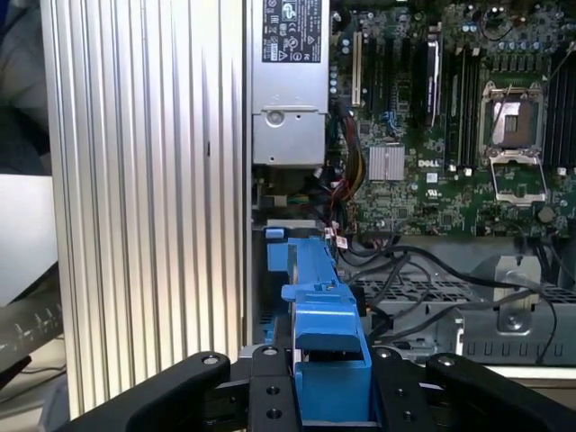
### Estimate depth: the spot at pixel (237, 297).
51.5 cm

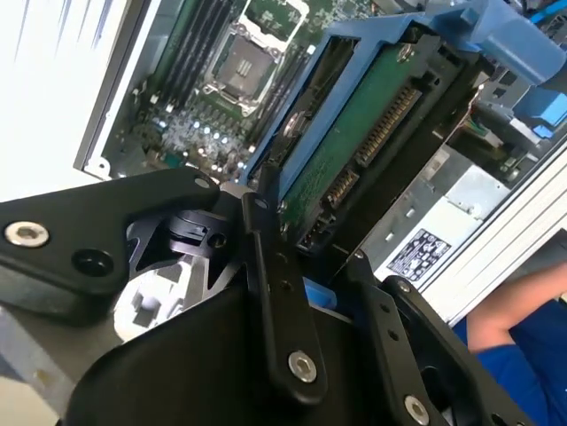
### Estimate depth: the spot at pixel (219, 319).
7.6 cm

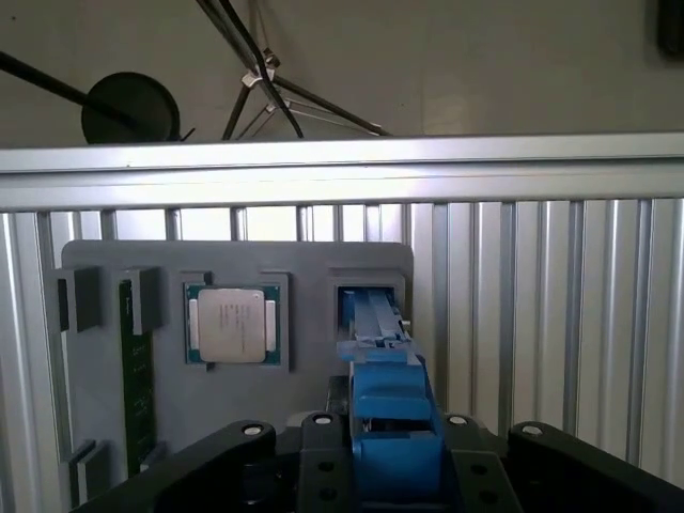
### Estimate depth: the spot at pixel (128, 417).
23.5 cm

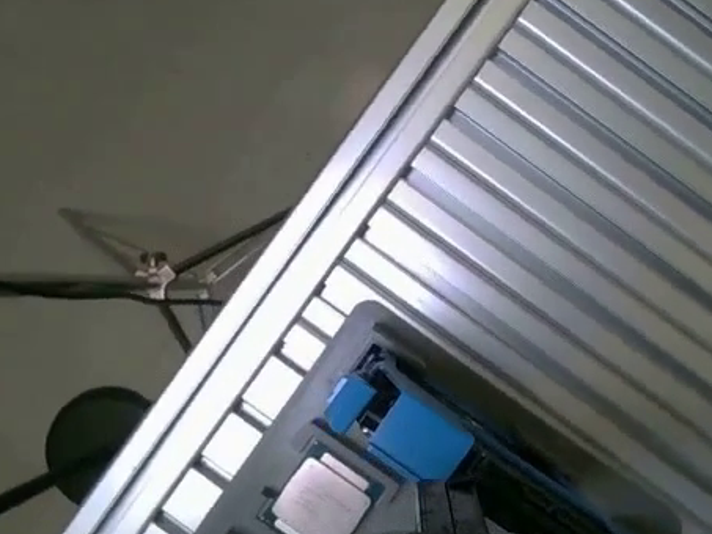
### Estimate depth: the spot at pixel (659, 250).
33.0 cm

